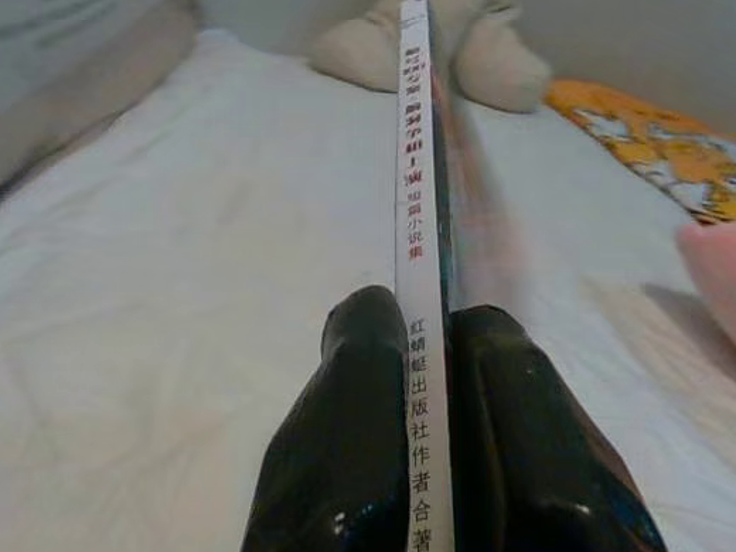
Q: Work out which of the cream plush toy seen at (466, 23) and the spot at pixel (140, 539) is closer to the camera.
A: the spot at pixel (140, 539)
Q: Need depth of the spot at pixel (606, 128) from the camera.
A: 112.1cm
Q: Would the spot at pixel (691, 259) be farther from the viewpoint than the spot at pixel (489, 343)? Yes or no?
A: yes
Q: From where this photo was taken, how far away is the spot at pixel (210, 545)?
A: 27.3cm
